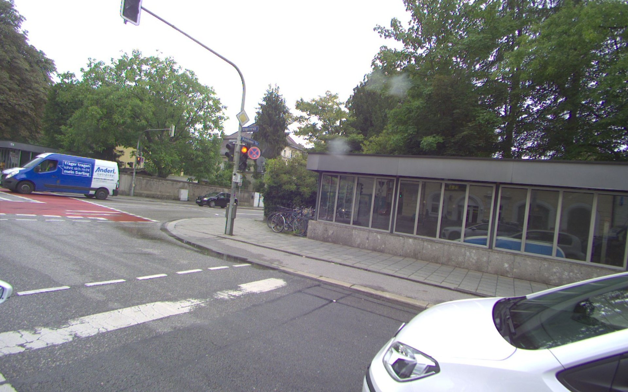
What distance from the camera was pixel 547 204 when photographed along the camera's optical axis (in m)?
11.6

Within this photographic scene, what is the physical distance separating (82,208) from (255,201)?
27087 millimetres

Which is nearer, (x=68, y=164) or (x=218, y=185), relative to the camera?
(x=68, y=164)

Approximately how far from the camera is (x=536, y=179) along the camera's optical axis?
802 centimetres

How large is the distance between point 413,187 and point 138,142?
2401 centimetres

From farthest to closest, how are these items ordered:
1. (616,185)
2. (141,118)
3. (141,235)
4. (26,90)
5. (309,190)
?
1. (26,90)
2. (141,118)
3. (309,190)
4. (141,235)
5. (616,185)

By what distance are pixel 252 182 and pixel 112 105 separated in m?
28.0

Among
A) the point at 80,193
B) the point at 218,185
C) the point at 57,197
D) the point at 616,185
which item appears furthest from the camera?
the point at 218,185

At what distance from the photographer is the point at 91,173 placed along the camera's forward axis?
1978cm

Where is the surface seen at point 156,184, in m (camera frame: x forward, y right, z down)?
(29.46, -14.51, -1.76)

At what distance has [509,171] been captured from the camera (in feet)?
27.3

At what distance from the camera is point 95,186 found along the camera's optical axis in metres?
20.0

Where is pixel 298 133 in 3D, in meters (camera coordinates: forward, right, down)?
(22.66, -1.22, -4.83)

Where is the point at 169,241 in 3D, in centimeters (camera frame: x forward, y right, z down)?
(894, -405, 98)

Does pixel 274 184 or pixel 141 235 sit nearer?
pixel 141 235

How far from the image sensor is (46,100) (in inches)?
1479

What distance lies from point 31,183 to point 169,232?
1301 centimetres

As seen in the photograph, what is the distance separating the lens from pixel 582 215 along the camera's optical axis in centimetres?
1106

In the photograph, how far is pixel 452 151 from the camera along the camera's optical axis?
11.2m

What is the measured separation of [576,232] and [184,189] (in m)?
29.9

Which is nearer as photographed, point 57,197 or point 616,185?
point 616,185

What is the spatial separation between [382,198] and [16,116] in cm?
4302

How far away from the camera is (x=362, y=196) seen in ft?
49.9
